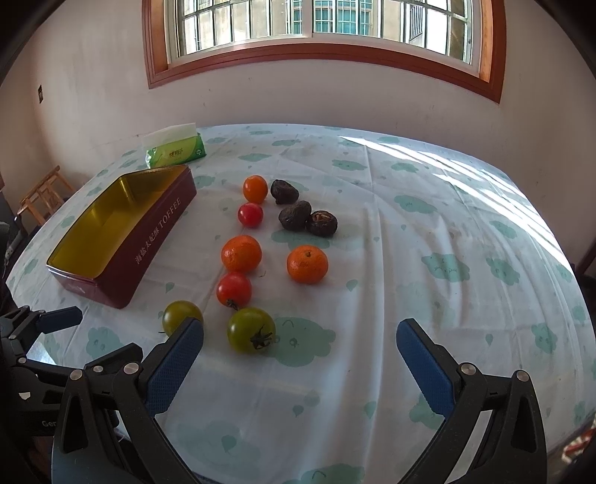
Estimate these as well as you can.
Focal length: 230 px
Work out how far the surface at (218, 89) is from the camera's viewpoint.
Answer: The surface at (218, 89) sits about 28.8 inches away.
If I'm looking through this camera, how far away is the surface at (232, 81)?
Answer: I'd say 27.7 inches.
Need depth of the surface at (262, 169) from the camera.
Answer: Estimated at 15.3 inches.
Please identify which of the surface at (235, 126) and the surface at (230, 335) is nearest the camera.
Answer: the surface at (230, 335)
